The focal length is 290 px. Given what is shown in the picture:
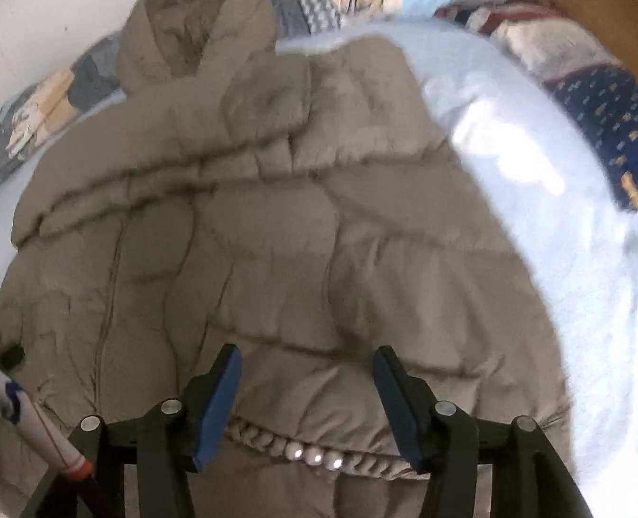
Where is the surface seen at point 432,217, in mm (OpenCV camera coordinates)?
(67, -25, 162)

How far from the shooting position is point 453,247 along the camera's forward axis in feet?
0.490

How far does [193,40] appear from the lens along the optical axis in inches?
13.76

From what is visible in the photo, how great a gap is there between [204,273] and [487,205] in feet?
0.608

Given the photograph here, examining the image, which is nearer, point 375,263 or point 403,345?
point 403,345

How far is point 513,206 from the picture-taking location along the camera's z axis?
197 millimetres

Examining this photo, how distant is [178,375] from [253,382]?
4.5 cm

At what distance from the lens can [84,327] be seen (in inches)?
6.03

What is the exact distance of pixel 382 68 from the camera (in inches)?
8.79

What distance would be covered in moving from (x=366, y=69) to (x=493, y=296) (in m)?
0.218

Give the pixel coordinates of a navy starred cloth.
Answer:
(623, 137)

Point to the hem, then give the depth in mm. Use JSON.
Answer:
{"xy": [311, 454], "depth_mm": 109}

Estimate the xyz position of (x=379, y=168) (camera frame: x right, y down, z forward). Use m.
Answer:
(0.042, -0.062, 0.189)

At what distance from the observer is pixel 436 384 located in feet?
0.385

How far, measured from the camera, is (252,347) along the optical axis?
13.9 cm

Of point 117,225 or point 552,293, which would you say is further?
point 117,225

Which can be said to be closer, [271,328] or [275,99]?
[271,328]

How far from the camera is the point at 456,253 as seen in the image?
5.81 inches

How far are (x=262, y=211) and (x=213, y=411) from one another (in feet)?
0.428
